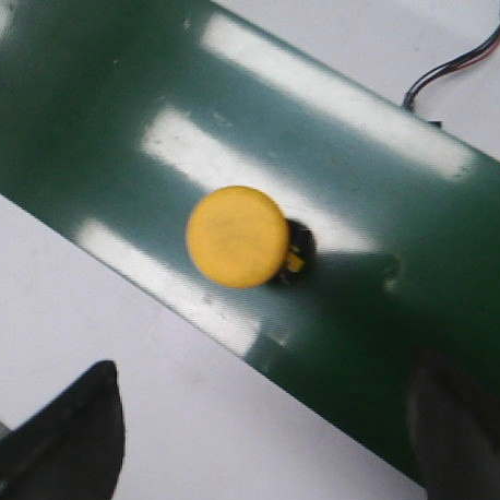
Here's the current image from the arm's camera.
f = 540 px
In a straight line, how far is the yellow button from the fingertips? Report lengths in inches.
2.6
